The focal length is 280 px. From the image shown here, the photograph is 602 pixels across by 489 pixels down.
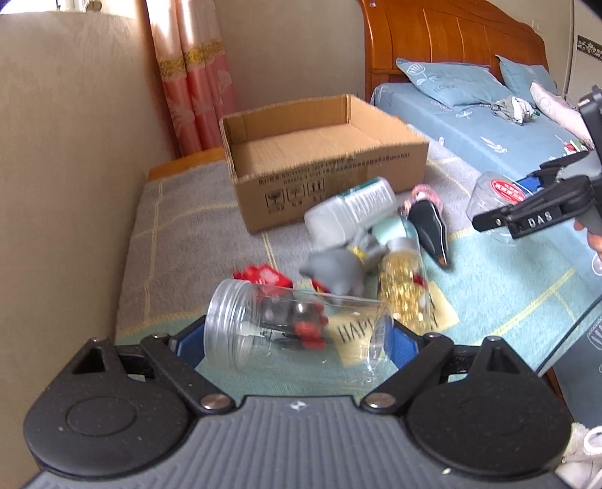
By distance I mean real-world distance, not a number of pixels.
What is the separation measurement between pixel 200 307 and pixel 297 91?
1384 mm

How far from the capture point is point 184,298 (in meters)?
0.274

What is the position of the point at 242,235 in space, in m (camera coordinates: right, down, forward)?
(-0.066, -0.021, 0.329)

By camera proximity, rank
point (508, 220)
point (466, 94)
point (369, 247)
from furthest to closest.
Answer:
point (466, 94) > point (369, 247) > point (508, 220)

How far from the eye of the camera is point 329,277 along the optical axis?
235 mm

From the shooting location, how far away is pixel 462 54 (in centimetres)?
109.6

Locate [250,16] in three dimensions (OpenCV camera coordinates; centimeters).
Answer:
(-22.6, -111.6, 96.0)

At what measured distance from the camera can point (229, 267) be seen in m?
0.297

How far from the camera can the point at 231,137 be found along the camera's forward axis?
0.469 meters

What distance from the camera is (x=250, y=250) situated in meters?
0.313

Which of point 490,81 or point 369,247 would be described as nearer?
point 369,247

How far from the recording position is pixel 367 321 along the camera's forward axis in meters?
0.124

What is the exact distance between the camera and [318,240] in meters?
0.300

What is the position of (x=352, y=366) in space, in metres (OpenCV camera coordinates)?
(0.025, 0.052, 0.120)

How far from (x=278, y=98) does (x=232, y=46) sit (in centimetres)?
38.0

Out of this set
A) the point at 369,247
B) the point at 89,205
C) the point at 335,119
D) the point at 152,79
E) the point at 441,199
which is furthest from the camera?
the point at 152,79

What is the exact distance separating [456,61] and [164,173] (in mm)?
1613

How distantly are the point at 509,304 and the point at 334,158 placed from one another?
0.249m

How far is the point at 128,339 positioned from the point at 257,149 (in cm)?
35.9

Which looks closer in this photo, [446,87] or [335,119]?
[335,119]

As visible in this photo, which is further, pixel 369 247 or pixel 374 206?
pixel 374 206

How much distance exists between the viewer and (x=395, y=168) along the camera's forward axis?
1.074 feet

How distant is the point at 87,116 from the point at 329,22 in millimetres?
1329
